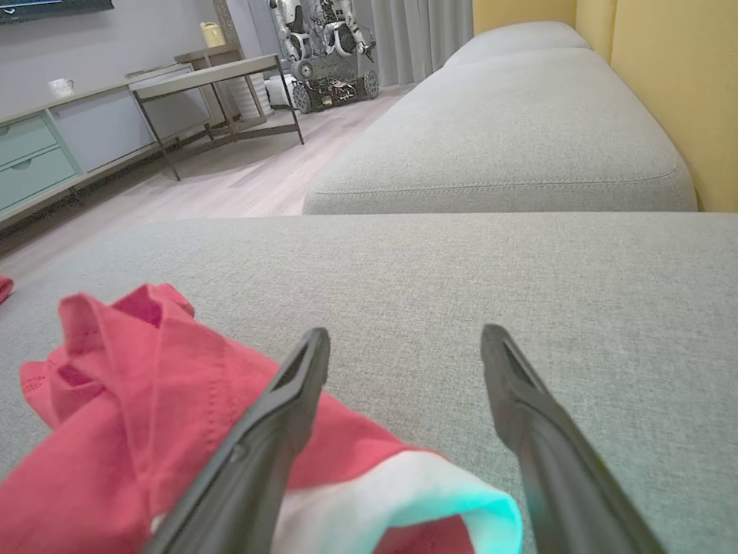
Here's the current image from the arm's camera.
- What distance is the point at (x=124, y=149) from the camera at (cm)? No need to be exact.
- 227 cm
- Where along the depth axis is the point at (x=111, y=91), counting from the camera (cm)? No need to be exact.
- 219 cm
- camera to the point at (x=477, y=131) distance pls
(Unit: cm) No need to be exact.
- 59 cm
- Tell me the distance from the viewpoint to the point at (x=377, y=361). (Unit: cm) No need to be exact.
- 20 cm
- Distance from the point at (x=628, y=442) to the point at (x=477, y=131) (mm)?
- 539 mm
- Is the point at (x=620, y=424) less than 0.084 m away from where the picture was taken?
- no
